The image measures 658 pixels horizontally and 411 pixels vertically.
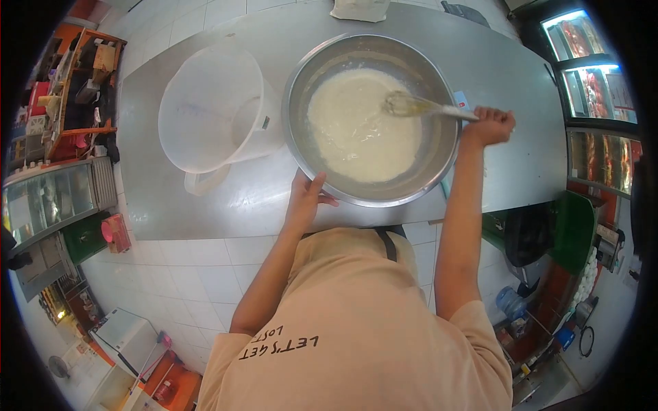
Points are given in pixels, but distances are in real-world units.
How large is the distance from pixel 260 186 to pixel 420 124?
448 millimetres

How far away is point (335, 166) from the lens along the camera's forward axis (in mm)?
501

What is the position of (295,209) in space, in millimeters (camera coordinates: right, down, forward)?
(-52, 5, 370)

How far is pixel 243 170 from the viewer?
52.9 centimetres

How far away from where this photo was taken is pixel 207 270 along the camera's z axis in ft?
4.907

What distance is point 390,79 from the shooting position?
450mm

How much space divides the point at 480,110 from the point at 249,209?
60.2cm

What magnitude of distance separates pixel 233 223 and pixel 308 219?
30.0 cm

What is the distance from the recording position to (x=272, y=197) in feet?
1.788

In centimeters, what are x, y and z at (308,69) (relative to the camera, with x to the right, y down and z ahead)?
(-3.5, -27.9, 35.9)

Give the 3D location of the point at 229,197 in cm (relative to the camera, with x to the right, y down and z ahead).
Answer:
(-26.8, -2.7, 54.7)

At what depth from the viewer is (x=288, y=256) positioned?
375 mm

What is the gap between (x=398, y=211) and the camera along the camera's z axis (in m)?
0.655

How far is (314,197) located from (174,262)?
5.923 feet

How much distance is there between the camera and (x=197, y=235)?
591mm

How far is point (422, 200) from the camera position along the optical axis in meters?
0.659

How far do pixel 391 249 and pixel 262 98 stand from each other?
379 millimetres
